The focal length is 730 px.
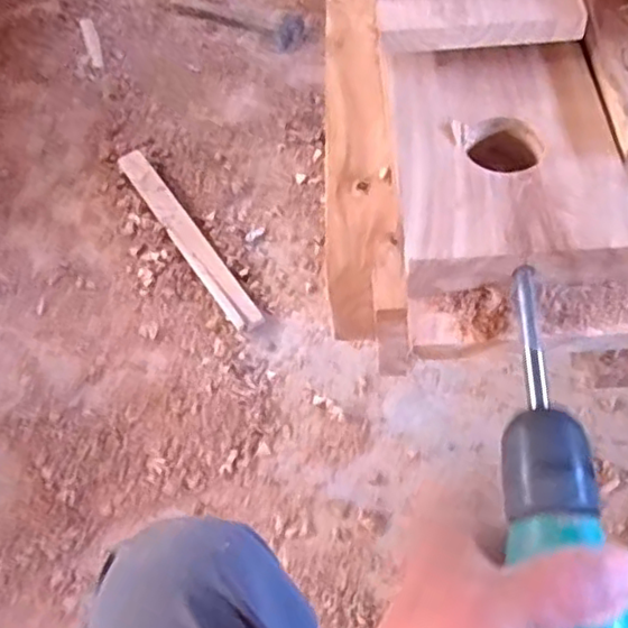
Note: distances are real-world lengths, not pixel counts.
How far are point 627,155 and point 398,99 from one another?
5.16 inches

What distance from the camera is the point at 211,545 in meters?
0.446

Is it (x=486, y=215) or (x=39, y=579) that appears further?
(x=39, y=579)

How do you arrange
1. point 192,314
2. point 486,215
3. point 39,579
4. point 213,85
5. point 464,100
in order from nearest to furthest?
point 486,215
point 464,100
point 39,579
point 192,314
point 213,85

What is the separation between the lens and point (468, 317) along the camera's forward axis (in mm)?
374

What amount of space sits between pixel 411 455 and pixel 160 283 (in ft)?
1.619

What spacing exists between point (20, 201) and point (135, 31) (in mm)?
528

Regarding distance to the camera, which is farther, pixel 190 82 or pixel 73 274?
pixel 190 82

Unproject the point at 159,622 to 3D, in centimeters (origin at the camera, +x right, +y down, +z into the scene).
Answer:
(-8.9, 17.9, 42.1)

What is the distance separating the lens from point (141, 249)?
1245 millimetres

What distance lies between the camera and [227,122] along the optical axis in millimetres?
1404

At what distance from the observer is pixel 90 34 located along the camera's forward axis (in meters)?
1.647

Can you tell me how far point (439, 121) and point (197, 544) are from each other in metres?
0.289

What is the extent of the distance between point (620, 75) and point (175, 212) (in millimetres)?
958

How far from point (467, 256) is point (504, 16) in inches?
6.19

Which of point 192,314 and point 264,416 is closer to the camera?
point 264,416

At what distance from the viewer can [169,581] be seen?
0.432 m

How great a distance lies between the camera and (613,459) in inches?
37.34

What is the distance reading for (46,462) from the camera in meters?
1.025

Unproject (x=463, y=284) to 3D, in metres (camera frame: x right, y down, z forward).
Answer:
(0.079, -0.016, 0.382)

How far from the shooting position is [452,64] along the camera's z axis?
448 millimetres

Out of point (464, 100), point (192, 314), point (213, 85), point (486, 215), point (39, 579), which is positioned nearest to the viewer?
point (486, 215)

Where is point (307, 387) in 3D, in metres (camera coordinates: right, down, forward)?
(-0.009, 0.107, 1.062)
